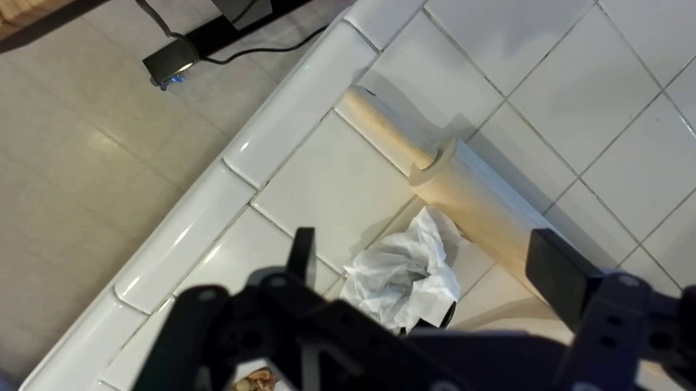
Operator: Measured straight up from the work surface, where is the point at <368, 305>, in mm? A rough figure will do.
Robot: About 72 mm
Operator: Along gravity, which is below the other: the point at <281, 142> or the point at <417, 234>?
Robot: The point at <281, 142>
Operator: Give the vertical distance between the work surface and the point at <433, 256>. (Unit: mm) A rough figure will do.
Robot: About 73 mm
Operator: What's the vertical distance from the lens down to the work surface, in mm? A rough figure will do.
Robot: About 348 mm
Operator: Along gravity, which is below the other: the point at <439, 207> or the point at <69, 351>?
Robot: The point at <69, 351>
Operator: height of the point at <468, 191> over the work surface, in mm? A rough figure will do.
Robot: About 54 mm
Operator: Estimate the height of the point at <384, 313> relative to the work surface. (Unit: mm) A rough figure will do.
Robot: About 77 mm
